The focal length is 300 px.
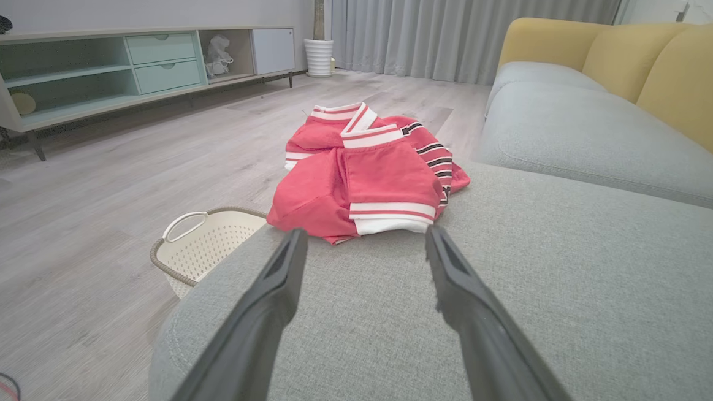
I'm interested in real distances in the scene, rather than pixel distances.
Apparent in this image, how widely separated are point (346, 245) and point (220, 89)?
2.850 m

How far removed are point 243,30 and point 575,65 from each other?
2.595 metres

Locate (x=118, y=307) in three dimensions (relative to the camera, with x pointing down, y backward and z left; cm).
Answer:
(24.3, -66.7, 54.1)

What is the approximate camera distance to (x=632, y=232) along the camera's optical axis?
31.5 centimetres

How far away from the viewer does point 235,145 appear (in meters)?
1.550

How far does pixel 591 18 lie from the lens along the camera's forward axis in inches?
112.44

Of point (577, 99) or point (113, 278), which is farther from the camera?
point (577, 99)

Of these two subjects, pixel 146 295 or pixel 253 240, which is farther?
pixel 146 295

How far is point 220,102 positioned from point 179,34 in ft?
1.875

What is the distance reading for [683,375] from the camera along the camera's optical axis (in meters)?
0.183

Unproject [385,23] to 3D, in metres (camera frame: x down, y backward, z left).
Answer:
(-2.148, -3.662, -0.358)

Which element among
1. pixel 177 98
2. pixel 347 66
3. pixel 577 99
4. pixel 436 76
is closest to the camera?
pixel 577 99

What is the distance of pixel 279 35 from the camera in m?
2.486

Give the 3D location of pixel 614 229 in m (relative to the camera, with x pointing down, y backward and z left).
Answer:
(0.032, -0.319, -0.289)

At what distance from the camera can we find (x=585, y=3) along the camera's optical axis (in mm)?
2833

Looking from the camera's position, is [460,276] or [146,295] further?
[146,295]

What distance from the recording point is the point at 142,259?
2.642 ft

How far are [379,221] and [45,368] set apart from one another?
2.378 ft

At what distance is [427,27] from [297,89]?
1834mm

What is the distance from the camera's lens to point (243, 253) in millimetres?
318

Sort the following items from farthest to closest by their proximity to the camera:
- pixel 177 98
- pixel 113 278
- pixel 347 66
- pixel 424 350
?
pixel 347 66 > pixel 177 98 > pixel 113 278 > pixel 424 350

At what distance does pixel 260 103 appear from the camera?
2306 mm

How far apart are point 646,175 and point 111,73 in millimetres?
2312
